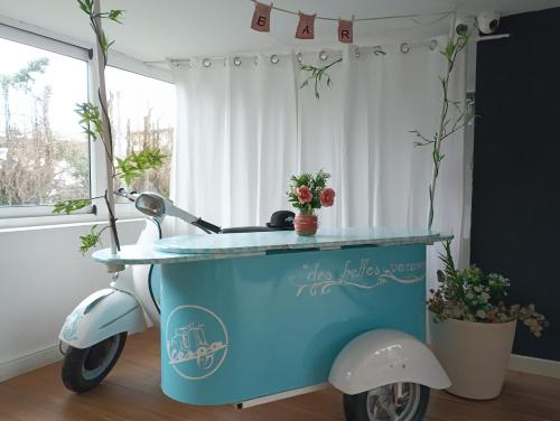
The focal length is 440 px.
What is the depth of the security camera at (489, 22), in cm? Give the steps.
Opposite edges: (476, 20), (499, 20)
Physical size ≈ 13.6 cm
Apparent size = 499 − 476 = 23 px
Depth = focal length × physical size ÷ apparent size = 440 × 13.6 ÷ 23 = 260.2 cm
